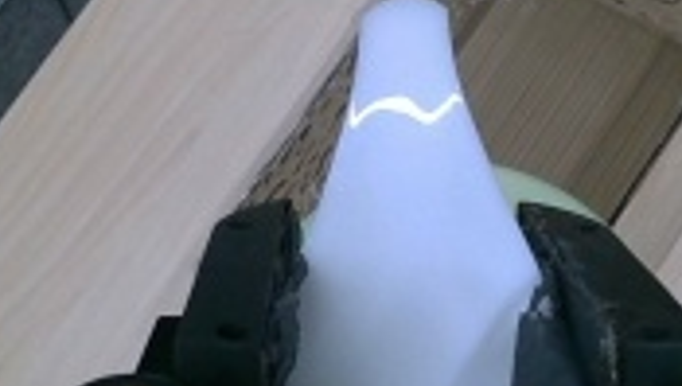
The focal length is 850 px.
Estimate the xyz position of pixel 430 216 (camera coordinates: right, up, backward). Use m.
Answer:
(0.010, -0.003, -0.096)

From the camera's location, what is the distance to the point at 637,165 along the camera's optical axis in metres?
0.459

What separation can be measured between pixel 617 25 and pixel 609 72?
0.028 metres

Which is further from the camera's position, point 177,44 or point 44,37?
point 44,37

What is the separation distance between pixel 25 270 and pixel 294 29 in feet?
0.721

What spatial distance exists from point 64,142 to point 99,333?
0.122 m

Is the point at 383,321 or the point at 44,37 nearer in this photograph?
the point at 383,321

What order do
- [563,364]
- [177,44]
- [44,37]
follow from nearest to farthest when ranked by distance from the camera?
[563,364] < [177,44] < [44,37]

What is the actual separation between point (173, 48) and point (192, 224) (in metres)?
0.112

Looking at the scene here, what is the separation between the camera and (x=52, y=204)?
518 millimetres

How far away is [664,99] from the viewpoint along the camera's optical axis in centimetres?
46.5

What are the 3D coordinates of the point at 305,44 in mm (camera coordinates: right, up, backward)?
(-21, 88, -511)

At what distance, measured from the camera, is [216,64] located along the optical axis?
0.519 metres

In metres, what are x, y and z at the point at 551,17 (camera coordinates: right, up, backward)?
(0.119, 0.099, -0.485)

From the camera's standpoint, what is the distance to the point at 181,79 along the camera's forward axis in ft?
1.709

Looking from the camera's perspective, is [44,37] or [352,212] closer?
[352,212]

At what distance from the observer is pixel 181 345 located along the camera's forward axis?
0.076 m

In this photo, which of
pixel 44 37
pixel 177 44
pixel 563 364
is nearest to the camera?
pixel 563 364

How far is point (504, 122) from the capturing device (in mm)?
477

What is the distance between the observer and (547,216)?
114 mm

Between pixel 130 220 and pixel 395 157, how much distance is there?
0.425 meters

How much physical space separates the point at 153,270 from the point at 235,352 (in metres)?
0.435

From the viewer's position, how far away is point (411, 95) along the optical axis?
111mm
